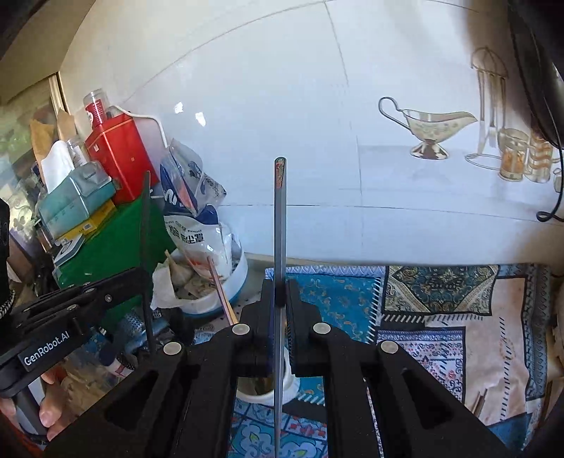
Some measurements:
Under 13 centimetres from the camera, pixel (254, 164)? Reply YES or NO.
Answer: NO
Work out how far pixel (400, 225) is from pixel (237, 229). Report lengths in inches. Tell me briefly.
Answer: The distance of pixel (400, 225) from pixel (237, 229) is about 12.3 inches.
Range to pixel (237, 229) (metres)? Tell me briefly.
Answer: Pixel (237, 229) has a depth from the camera of 0.452 metres.
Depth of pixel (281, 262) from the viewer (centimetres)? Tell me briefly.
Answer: The z-distance from the camera to pixel (281, 262) is 12.5 centimetres.
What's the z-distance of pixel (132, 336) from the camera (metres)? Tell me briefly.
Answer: From the lens, pixel (132, 336) is about 0.337 metres away.
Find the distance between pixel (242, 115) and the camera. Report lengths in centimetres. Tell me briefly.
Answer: The distance from the camera to pixel (242, 115) is 28.3 centimetres.
